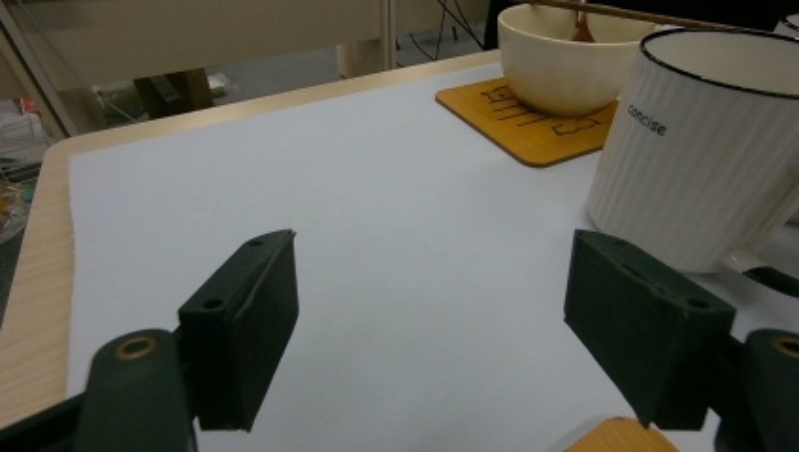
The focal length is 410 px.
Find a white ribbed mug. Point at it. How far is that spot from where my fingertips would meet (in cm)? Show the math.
Where the fingertips would meet: pixel (435, 249), depth ~ 11.2 cm
White ribbed mug: pixel (694, 194), depth ~ 17.6 cm
Forward = object depth - fingertip depth = 17.6 - 11.2 = 6.4 cm
Right of the fingertips ~ 11.9 cm
Down from the fingertips ~ -2.0 cm
Total distance = sqrt(forward**2 + right**2 + down**2) = sqrt(6.4**2 + 11.9**2 + (-2.0)**2) = 13.7 cm
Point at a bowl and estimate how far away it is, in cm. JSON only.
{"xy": [568, 76], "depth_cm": 29.3}
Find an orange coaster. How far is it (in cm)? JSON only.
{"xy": [541, 138], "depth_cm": 30.8}
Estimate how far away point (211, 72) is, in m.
2.121
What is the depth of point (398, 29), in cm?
170.9
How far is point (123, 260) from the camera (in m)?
0.218
